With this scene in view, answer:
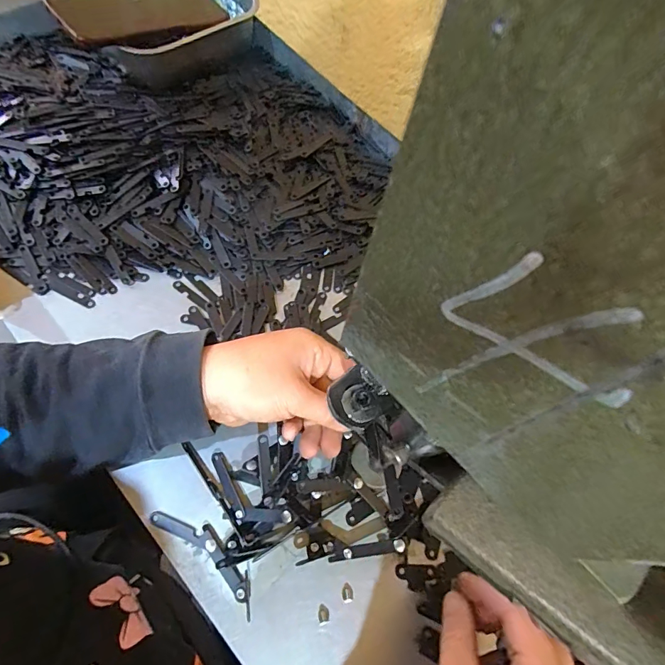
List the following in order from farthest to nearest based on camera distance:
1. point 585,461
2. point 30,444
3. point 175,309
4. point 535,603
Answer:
point 175,309, point 30,444, point 535,603, point 585,461

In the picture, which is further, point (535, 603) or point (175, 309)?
point (175, 309)

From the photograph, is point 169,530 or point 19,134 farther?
point 19,134

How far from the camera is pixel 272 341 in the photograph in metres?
0.286

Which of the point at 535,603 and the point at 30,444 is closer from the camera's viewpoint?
the point at 535,603

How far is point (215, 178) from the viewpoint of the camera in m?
0.418

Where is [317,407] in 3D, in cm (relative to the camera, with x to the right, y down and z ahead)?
(-1.0, 4.9, 28.1)

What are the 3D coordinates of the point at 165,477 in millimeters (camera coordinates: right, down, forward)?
(-124, 108, 318)

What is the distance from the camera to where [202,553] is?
0.298 metres

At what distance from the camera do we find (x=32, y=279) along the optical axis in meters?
0.373

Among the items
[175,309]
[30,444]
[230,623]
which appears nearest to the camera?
[30,444]

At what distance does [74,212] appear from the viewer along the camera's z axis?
1.280ft

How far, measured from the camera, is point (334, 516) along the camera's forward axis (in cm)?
31.8

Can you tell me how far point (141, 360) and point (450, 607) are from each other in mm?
244

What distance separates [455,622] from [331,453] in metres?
0.123

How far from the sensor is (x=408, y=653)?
28.8cm

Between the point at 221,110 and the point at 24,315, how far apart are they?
276 mm

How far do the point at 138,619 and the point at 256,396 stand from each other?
7.40 inches

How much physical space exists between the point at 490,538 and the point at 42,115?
0.518m

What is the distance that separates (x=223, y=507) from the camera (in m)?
0.311

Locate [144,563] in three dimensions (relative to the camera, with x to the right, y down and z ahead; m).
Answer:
(-0.178, 0.218, 0.404)

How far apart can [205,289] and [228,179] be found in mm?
116

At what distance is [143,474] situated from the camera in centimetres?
31.7
